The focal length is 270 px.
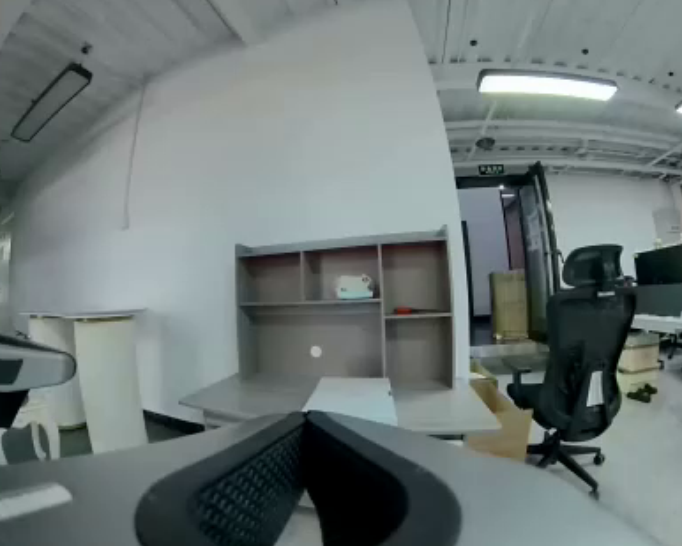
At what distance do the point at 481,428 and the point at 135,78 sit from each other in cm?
297.7

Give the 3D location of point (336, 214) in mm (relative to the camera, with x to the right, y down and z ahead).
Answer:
(-18, -257, 1165)

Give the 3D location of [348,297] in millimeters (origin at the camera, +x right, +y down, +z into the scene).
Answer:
(30, 92, 990)

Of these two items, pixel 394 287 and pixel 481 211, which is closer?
pixel 394 287

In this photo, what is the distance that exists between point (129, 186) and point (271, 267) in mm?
1261

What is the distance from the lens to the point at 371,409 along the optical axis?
653 mm

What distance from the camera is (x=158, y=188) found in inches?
54.67

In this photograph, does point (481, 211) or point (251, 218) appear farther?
point (481, 211)

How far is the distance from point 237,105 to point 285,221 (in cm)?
80.1

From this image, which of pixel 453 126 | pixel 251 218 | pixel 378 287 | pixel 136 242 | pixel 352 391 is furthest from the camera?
pixel 453 126

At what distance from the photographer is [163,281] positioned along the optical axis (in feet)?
4.36

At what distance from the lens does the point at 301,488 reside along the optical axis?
0.09 metres

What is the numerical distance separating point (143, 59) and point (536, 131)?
3744 mm

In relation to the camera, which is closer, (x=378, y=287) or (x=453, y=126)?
(x=378, y=287)

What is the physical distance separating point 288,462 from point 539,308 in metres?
4.17

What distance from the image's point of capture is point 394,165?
113.4 cm

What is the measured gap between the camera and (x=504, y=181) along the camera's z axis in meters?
3.35

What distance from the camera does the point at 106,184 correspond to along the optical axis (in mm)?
1512

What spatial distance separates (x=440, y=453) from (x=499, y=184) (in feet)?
13.49

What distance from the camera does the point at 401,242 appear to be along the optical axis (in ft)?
3.23

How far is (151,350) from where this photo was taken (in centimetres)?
132.0

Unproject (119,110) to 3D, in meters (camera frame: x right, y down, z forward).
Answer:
(-1.771, -1.373, 1.573)

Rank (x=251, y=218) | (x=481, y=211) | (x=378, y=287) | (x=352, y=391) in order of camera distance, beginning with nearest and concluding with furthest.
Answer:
(x=352, y=391) < (x=378, y=287) < (x=251, y=218) < (x=481, y=211)
